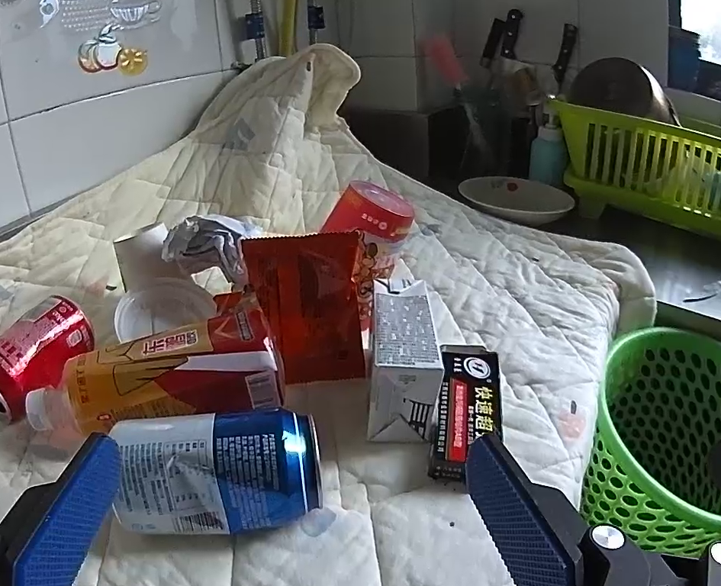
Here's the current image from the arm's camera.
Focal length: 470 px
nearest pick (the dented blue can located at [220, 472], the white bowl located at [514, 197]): dented blue can
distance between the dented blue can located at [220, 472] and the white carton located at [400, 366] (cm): 12
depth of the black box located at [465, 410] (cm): 30
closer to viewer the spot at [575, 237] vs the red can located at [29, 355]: red can located at [29, 355]
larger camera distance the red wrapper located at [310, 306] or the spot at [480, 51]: spot at [480, 51]
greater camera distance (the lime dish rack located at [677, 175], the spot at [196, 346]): lime dish rack located at [677, 175]
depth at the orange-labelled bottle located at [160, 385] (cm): 27
